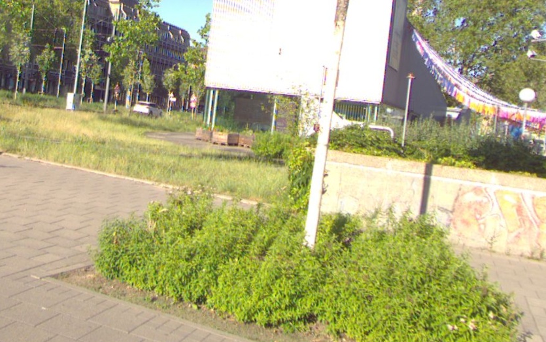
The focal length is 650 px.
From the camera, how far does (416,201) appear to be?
353 inches

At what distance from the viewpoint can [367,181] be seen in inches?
360

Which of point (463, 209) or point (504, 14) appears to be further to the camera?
point (504, 14)

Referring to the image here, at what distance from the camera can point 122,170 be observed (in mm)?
10681

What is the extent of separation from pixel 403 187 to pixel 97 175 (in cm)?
471

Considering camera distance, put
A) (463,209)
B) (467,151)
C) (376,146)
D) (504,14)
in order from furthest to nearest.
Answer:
(504,14)
(467,151)
(376,146)
(463,209)

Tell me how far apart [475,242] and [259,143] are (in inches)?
645

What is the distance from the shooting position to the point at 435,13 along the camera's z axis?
8377 cm

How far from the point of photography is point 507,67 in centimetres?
7065

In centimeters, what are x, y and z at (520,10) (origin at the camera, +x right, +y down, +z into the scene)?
(2391, -1546, 6887)

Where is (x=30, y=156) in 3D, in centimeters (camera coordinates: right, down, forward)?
(-442, -23, 1123)

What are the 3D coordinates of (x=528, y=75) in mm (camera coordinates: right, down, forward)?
(26308, -9995, 74208)

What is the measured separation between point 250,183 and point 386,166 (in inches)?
108

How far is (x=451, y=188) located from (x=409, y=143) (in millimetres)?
5616

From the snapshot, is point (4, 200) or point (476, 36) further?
point (476, 36)

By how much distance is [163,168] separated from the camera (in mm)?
11068

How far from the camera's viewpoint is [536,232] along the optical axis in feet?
28.1

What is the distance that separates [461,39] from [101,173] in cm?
6425

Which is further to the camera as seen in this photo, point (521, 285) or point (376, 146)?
point (376, 146)

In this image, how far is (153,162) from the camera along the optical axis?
472 inches

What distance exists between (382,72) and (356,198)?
24.5 m

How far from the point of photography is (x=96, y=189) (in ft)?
29.0

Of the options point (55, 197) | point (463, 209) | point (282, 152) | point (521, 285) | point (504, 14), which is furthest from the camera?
point (504, 14)
